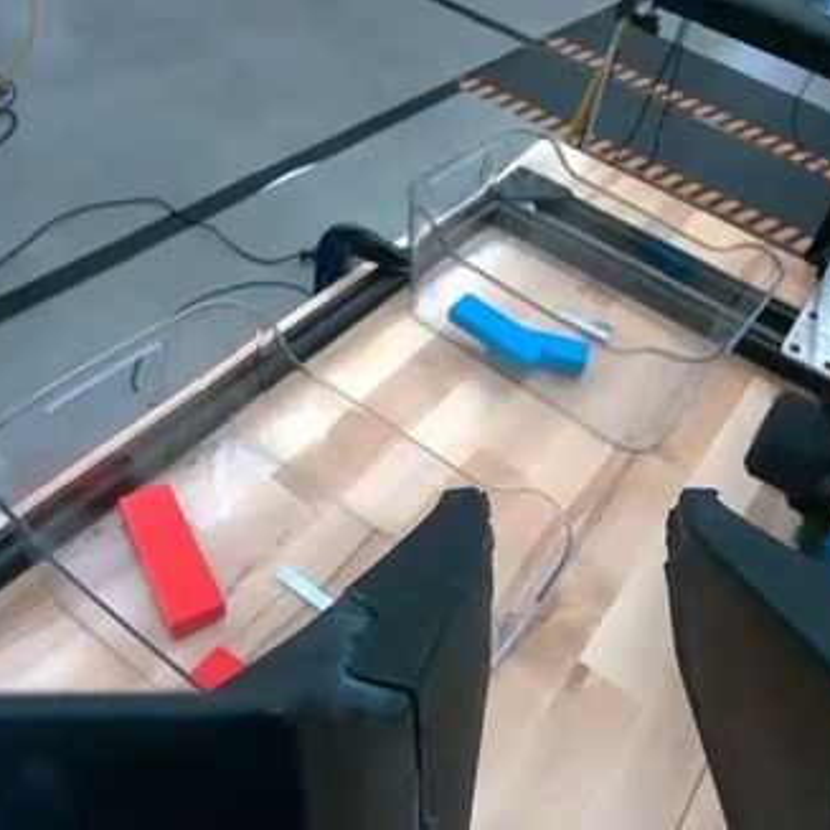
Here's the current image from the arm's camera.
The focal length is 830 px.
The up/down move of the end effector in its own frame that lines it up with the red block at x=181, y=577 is 7.7 inches down.
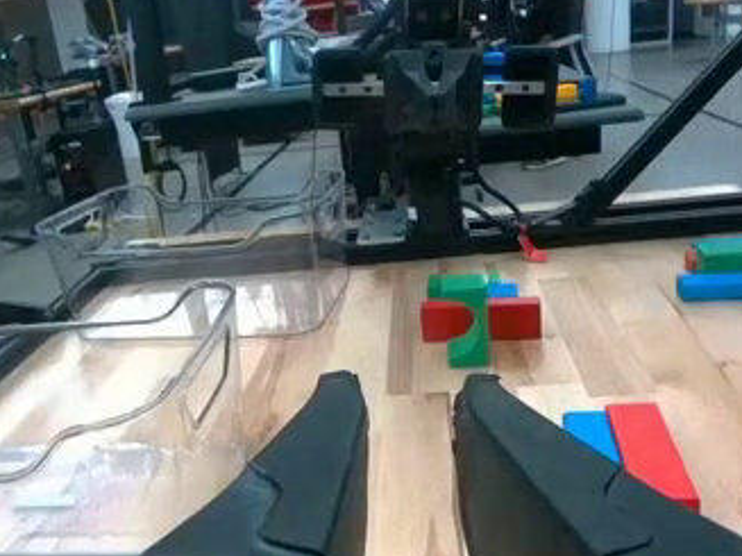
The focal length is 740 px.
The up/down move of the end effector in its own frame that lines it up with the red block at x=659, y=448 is 5.8 inches down.
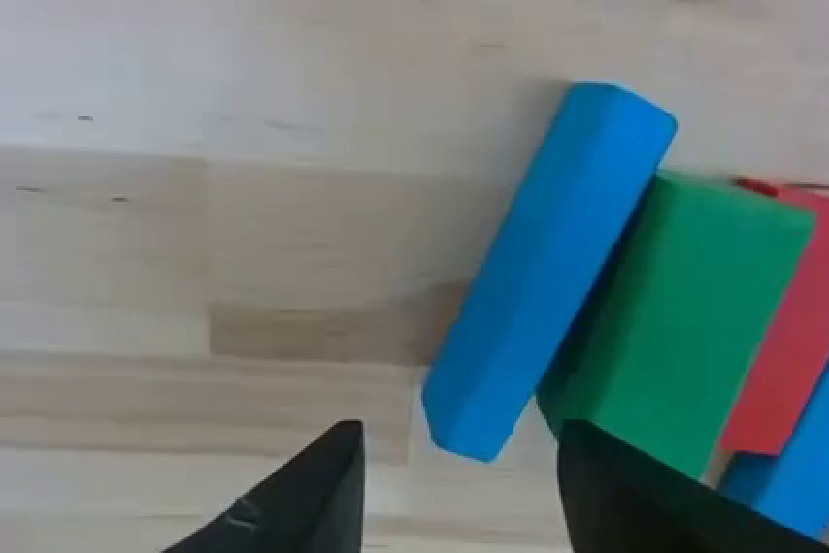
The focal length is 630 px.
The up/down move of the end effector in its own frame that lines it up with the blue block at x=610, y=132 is 2.0 inches up.
